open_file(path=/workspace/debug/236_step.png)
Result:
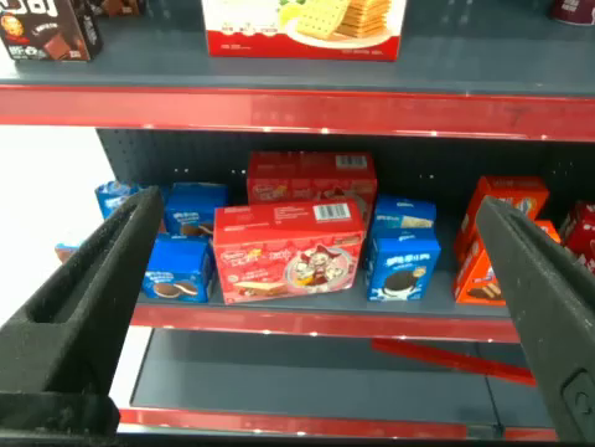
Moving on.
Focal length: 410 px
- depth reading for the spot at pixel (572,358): 8.6 cm
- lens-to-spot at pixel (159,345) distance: 105.1 cm
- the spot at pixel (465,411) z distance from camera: 97.0 cm
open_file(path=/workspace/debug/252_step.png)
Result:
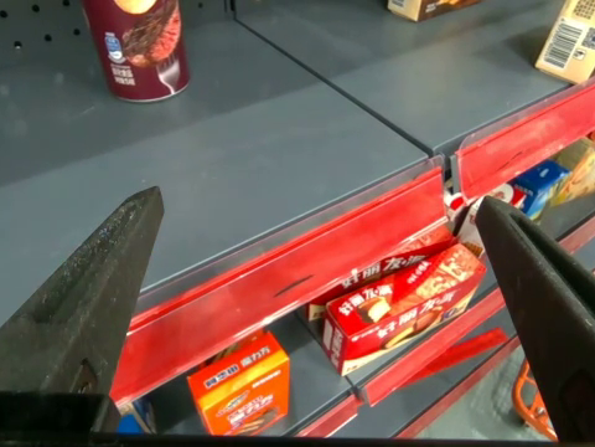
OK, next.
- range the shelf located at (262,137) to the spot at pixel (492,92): 19.3 cm
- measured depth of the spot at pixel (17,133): 27.8 cm
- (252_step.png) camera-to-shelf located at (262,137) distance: 28.1 cm
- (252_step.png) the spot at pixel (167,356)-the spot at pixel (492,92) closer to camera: The spot at pixel (167,356)
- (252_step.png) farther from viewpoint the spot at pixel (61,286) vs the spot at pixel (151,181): The spot at pixel (151,181)
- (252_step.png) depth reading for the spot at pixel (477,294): 68.6 cm
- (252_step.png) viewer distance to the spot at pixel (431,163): 26.7 cm
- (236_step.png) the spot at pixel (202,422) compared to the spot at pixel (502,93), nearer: The spot at pixel (502,93)
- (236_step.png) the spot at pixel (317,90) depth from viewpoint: 39.5 cm
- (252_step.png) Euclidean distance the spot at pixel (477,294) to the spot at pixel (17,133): 66.4 cm
